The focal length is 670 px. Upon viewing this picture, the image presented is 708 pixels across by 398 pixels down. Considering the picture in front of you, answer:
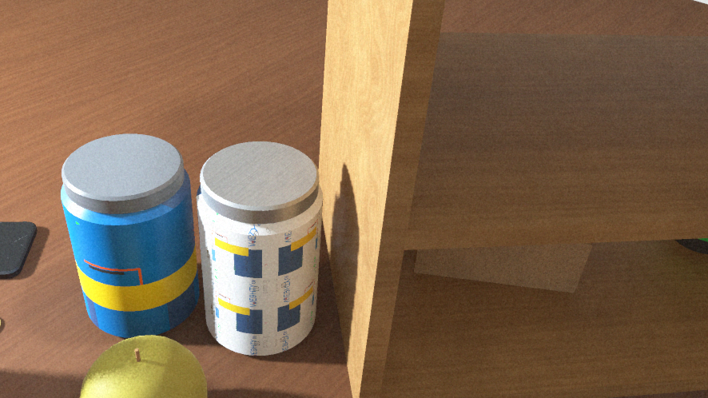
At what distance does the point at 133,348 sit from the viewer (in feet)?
1.412

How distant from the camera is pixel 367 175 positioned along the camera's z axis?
1.366ft

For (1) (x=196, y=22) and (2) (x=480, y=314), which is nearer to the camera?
(2) (x=480, y=314)

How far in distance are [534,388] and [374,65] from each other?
0.276m

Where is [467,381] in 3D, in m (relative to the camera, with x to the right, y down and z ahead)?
(0.085, 0.137, 0.503)

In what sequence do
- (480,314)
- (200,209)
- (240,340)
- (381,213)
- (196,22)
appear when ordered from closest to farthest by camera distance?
1. (381,213)
2. (200,209)
3. (240,340)
4. (480,314)
5. (196,22)

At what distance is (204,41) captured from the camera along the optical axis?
962 millimetres

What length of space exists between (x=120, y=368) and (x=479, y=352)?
10.48 inches

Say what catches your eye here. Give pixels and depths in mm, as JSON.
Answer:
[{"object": "jar", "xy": [132, 233], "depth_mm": 460}]

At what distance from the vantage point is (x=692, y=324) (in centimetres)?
56.8

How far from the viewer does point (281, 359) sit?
20.64 inches

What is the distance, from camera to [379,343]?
439mm

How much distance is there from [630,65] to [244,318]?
15.50 inches

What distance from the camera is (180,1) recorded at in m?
1.074

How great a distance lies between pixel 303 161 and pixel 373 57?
0.117 metres

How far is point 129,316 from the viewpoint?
50.7 cm

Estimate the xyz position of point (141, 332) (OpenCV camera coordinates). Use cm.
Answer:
(-16.4, 10.3, 51.9)
